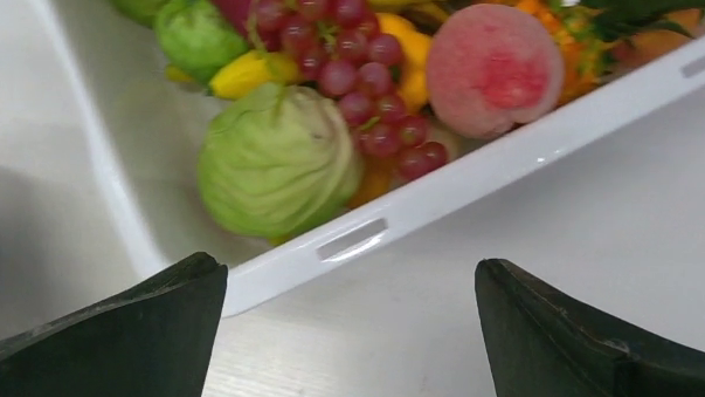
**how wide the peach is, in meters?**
about 0.066m

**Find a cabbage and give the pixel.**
274,161

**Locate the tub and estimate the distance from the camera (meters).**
566,125, 0.255m

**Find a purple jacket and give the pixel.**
not in this picture

